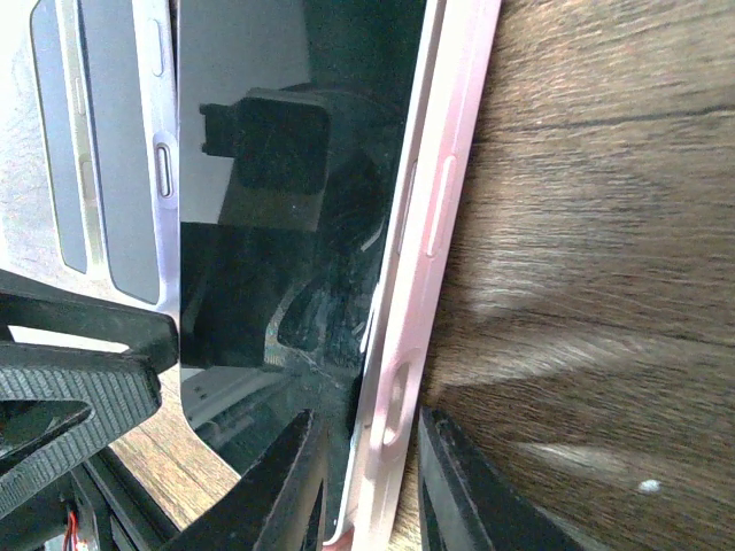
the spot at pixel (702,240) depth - 6 cm
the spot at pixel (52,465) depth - 11 cm
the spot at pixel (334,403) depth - 10 cm
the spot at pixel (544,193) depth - 7 cm
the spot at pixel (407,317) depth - 9 cm
